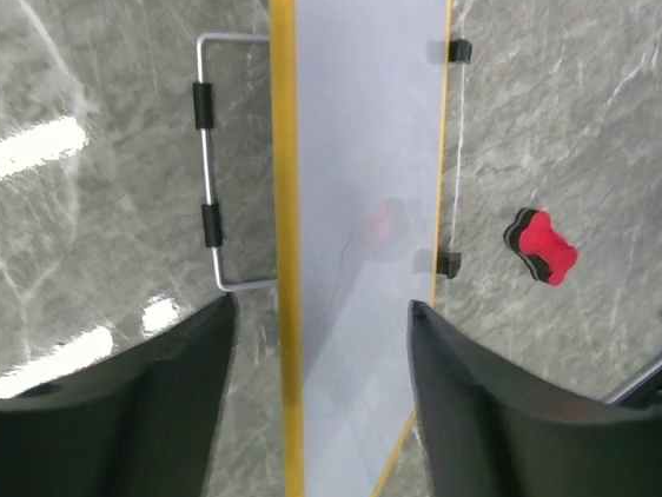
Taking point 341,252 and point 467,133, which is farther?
point 467,133

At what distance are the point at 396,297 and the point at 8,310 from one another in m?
0.213

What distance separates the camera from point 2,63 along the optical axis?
230mm

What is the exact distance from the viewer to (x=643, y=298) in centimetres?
48.5

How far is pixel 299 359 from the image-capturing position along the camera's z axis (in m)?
0.147

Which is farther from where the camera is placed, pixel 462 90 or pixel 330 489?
pixel 462 90

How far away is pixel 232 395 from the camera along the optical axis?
31.8cm

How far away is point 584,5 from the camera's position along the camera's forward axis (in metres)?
0.366

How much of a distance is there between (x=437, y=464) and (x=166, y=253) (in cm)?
22.0

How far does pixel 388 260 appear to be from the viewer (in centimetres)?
22.7

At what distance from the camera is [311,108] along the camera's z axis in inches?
5.32

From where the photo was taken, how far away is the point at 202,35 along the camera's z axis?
260 millimetres

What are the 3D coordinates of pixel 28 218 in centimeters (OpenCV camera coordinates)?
(-16.2, -1.6, 24.8)

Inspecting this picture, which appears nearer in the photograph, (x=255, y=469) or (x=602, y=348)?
(x=255, y=469)

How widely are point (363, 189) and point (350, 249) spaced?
0.083 feet

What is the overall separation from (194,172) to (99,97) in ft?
0.206

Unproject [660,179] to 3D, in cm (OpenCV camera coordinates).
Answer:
(33.1, -6.9, 45.2)
